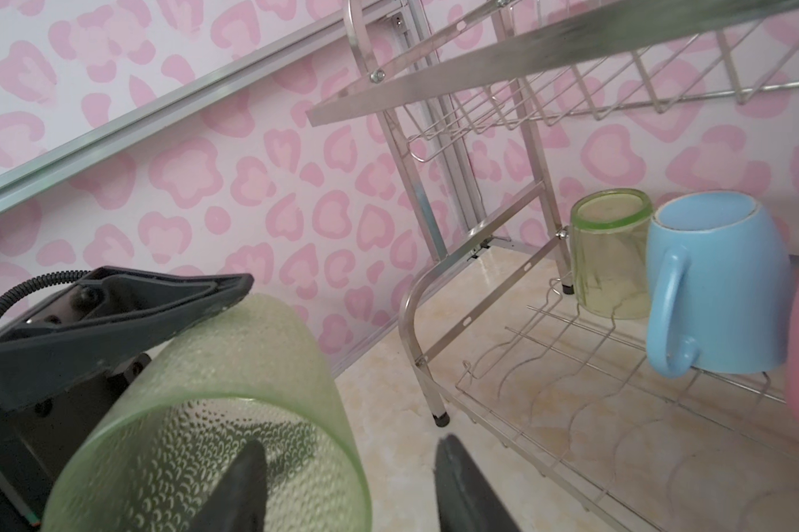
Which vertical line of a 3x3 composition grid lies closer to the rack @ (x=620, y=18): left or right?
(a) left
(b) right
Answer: (b) right
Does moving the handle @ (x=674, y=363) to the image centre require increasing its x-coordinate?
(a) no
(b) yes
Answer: (a) no
